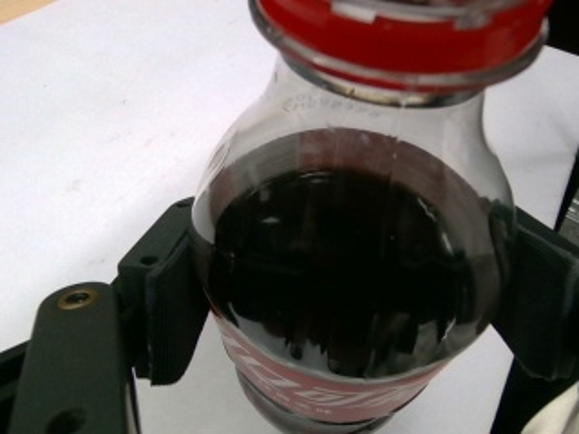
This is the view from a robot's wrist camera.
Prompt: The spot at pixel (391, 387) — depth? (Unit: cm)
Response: Close to 7.9 cm.

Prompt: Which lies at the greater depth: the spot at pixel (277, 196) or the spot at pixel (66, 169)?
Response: Probably the spot at pixel (66, 169).

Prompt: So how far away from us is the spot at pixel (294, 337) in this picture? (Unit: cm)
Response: Around 7.5 cm.

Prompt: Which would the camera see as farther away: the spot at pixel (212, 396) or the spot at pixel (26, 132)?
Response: It would be the spot at pixel (26, 132).

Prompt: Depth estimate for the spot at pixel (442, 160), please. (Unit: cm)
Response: Roughly 6.5 cm.

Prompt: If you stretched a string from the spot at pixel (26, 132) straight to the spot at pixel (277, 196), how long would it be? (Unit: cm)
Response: Roughly 29.4 cm in a straight line.

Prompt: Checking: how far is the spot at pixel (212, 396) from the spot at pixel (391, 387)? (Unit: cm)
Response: About 13.0 cm apart.

